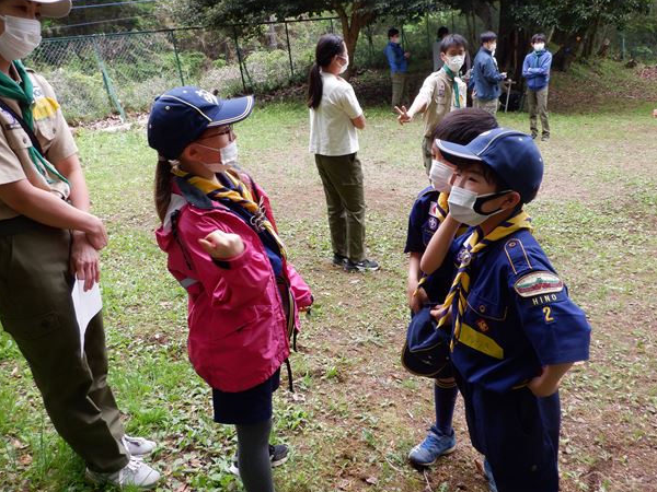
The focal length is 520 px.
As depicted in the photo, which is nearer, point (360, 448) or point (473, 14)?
point (360, 448)

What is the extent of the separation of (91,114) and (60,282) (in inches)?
487

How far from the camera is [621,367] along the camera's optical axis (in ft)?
11.5

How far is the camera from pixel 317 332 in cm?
397

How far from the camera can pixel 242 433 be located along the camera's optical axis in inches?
78.9

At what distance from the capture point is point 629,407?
3138 millimetres

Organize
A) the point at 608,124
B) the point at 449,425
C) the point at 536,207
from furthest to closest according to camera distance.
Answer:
the point at 608,124
the point at 536,207
the point at 449,425

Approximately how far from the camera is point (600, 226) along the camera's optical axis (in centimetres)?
594

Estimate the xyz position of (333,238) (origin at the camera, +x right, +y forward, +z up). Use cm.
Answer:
(5, 505, 7)

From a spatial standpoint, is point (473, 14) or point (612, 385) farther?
point (473, 14)

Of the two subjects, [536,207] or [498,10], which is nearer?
[536,207]

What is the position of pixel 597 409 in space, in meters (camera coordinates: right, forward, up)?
(1.62, 3.12, -0.99)

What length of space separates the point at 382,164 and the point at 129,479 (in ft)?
23.3

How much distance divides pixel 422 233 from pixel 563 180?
20.5ft

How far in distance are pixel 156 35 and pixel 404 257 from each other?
13.7 meters

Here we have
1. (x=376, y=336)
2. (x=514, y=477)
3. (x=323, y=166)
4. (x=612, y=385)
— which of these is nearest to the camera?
(x=514, y=477)

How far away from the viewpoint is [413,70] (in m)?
16.7

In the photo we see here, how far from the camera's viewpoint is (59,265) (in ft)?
6.66

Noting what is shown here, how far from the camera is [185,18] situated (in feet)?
52.0

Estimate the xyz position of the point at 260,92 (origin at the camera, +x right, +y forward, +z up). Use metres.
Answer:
(-2.08, 15.91, 4.68)

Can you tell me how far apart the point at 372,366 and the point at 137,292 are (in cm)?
225

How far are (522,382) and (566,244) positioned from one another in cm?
417

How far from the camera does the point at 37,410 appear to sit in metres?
3.03
